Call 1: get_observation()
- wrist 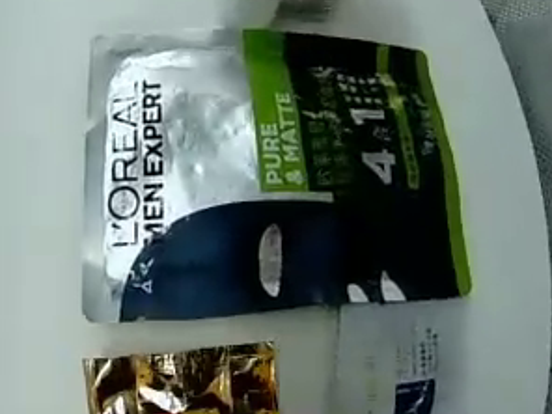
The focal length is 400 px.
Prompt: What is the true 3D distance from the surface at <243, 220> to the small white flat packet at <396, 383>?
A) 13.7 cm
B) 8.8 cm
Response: B) 8.8 cm

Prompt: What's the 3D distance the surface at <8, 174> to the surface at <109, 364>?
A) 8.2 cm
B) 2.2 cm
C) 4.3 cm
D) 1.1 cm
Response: A) 8.2 cm

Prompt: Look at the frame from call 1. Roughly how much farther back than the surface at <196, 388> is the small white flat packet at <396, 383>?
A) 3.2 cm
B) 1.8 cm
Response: A) 3.2 cm

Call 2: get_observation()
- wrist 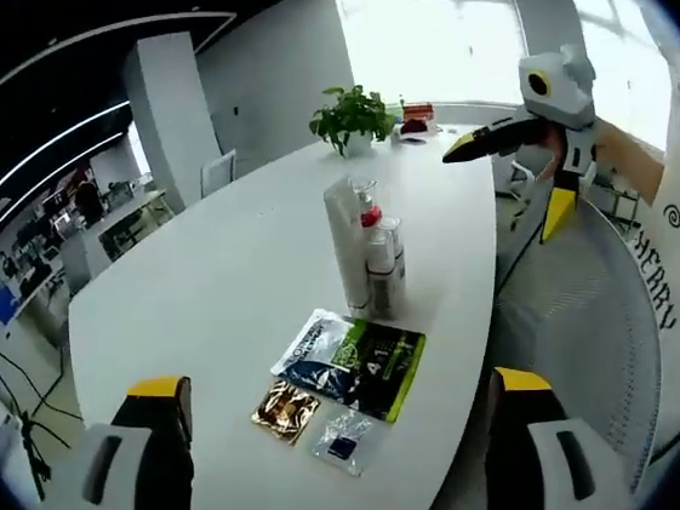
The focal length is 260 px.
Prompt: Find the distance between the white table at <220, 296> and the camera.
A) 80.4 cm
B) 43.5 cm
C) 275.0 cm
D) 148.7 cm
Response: B) 43.5 cm

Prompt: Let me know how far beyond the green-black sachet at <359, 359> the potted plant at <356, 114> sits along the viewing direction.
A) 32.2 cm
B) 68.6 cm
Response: B) 68.6 cm

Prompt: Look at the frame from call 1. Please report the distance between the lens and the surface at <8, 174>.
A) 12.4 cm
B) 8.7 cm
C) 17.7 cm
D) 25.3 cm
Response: A) 12.4 cm

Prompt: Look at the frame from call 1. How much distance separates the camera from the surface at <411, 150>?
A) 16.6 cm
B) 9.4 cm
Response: A) 16.6 cm

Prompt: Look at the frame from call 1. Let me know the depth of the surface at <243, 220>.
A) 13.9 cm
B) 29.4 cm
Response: A) 13.9 cm

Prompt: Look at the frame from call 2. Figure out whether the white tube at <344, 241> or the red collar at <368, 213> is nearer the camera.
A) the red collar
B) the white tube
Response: B) the white tube

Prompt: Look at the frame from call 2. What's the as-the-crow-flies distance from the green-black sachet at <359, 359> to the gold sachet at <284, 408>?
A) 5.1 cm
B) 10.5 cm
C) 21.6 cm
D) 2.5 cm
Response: B) 10.5 cm

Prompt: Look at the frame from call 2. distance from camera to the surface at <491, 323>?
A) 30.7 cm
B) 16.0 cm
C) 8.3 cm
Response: A) 30.7 cm

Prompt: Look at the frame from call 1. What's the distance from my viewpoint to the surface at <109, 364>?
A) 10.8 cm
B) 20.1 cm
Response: A) 10.8 cm

